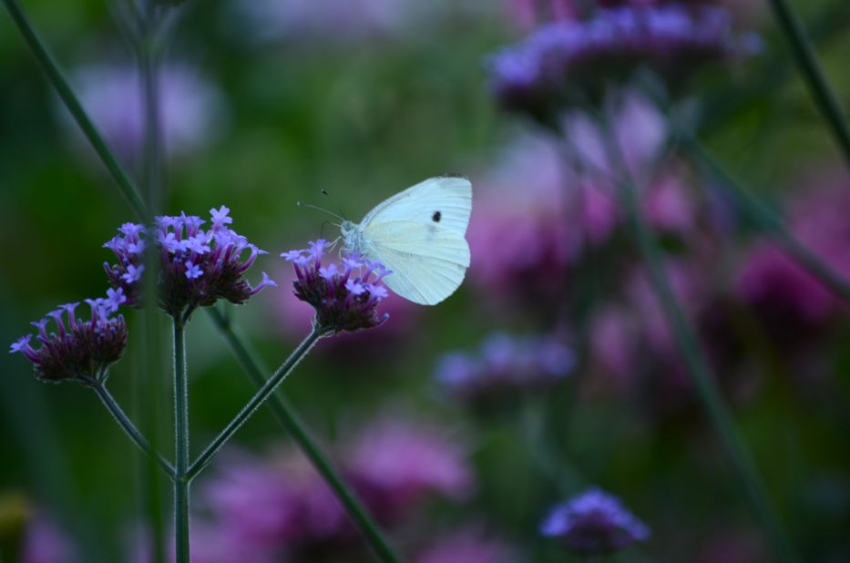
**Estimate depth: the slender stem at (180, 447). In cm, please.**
approximately 38.4 centimeters

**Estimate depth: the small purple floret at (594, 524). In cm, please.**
approximately 46.0 centimeters

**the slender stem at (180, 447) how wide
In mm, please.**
approximately 3 millimeters

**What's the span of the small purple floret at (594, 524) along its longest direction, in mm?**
approximately 28 millimeters

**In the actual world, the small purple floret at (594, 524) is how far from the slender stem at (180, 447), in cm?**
approximately 12.7 centimeters

